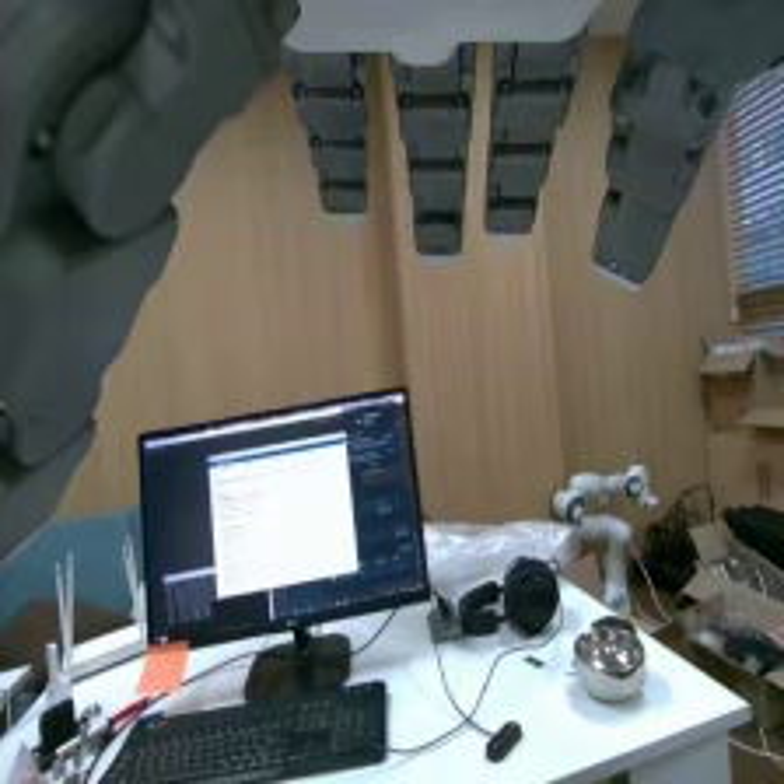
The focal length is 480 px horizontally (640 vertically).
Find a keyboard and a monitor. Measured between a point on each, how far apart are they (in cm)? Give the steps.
Keyboard: at (348, 729), depth ≈ 75.6 cm
Monitor: at (292, 519), depth ≈ 95.0 cm
Offset in the image plane ≈ 24.9 cm
Depth offset = 95.0 - 75.6 = 19.4 cm
Total distance = √(offset in the image plane² + depth offset²) = √(24.9² + 19.4²) = 31.6 cm
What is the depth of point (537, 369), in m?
2.70
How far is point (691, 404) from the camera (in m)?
3.16
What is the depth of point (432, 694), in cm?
83.4
